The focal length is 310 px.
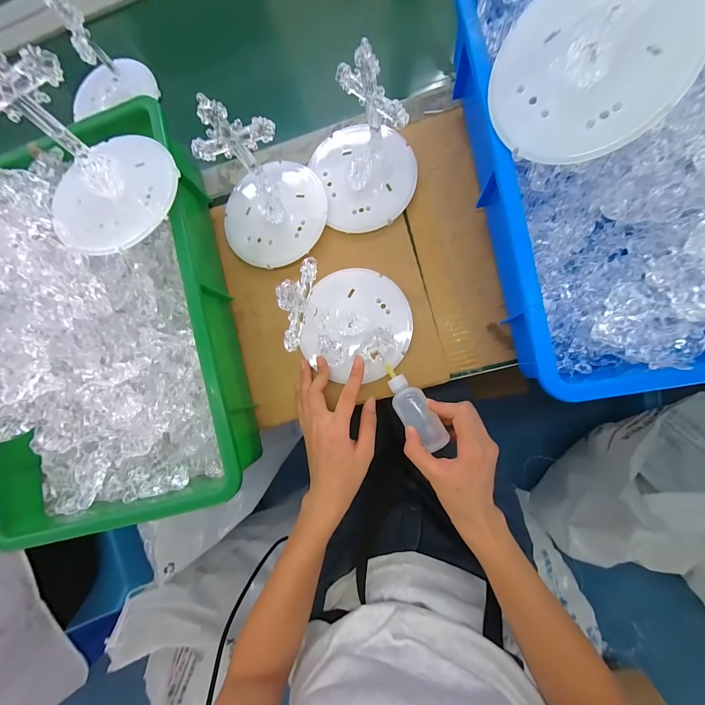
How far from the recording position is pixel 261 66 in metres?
0.515

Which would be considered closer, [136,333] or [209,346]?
[209,346]

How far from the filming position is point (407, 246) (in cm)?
36.4

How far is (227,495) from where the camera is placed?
28.1 centimetres

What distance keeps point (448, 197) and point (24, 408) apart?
1.651 feet

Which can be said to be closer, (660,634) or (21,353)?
(21,353)

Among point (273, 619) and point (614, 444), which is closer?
point (273, 619)

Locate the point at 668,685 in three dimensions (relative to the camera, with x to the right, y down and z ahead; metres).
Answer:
(0.912, 0.961, 0.903)

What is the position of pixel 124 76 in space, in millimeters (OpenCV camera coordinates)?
(-311, -376, 427)

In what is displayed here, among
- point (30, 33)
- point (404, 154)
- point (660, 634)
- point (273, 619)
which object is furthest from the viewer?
point (660, 634)

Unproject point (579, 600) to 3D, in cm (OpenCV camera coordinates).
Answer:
(61.3, 67.0, 84.7)

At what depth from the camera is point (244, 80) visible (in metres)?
0.515

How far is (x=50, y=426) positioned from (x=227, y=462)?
204mm

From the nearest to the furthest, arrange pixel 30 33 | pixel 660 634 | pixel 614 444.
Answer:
pixel 30 33, pixel 614 444, pixel 660 634

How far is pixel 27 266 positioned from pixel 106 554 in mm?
698

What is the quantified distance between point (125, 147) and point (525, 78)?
0.374 metres

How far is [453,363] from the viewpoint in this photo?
345mm

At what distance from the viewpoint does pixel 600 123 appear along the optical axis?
0.760ft

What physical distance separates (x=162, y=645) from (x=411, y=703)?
0.630 meters

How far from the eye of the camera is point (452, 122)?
0.366 metres

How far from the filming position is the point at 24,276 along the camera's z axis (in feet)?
0.934

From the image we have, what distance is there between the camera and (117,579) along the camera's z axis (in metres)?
0.696

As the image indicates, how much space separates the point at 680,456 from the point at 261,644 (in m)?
0.902
